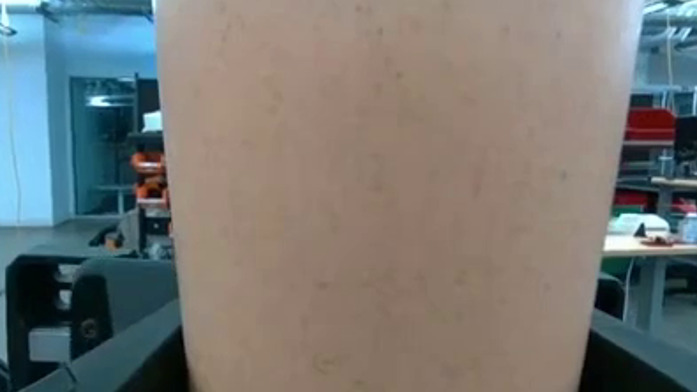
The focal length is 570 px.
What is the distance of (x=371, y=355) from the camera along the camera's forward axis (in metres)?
0.065

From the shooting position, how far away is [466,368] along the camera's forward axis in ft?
0.218

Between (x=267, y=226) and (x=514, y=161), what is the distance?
0.028m

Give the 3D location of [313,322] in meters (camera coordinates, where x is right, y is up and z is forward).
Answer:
(-0.004, -0.015, 0.065)

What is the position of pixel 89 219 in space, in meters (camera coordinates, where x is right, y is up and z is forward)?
(-2.609, -0.239, 5.558)

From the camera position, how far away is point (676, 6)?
5.057m

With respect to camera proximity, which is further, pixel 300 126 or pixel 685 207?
pixel 685 207

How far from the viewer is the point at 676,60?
5.111 metres

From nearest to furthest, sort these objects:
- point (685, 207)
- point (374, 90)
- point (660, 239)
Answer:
point (374, 90), point (660, 239), point (685, 207)

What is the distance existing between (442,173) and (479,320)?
0.018 meters

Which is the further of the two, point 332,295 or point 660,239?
point 660,239

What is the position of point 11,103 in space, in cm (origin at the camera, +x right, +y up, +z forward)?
(-318.3, 87.6, 520.4)

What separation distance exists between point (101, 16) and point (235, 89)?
6.059 m

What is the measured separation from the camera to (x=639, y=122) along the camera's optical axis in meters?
4.718

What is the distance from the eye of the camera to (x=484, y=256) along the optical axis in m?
0.064

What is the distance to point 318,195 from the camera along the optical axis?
0.203 ft

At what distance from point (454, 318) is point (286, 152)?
0.026 m

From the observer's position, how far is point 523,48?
0.195 ft

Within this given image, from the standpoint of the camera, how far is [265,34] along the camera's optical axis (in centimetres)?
6.1

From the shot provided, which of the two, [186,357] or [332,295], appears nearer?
[332,295]

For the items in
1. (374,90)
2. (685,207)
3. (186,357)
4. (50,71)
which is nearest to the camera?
(374,90)

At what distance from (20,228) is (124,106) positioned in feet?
5.204

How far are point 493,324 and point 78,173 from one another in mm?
6045
